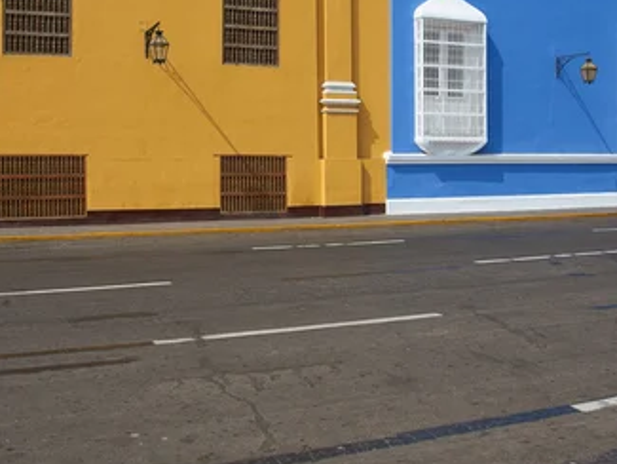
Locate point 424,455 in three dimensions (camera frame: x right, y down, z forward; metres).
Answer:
(0.59, 1.14, 4.14)

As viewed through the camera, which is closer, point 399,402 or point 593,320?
point 399,402

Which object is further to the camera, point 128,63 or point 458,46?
point 458,46

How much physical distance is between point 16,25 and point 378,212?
8906mm

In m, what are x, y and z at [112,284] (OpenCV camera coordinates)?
(-2.24, 0.60, 9.06)

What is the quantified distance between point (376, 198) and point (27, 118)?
7987mm

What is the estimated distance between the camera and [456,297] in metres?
8.37

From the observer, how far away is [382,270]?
1014 centimetres

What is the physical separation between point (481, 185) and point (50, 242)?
35.1 ft

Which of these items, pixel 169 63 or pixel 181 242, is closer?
pixel 181 242

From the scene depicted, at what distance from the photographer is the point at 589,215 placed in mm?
19245

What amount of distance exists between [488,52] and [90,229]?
423 inches

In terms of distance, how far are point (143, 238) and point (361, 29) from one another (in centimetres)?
753

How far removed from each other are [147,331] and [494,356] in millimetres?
2842

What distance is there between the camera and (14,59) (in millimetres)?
15168

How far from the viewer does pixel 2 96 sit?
49.7ft

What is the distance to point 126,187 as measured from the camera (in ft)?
53.1

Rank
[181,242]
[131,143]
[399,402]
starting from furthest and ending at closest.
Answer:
1. [131,143]
2. [181,242]
3. [399,402]

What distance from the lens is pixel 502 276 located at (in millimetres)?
9740

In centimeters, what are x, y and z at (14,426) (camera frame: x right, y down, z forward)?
(-165, 109, 446)

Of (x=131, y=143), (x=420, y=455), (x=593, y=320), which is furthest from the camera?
(x=131, y=143)

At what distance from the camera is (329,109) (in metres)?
17.8

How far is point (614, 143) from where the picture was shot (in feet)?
71.7
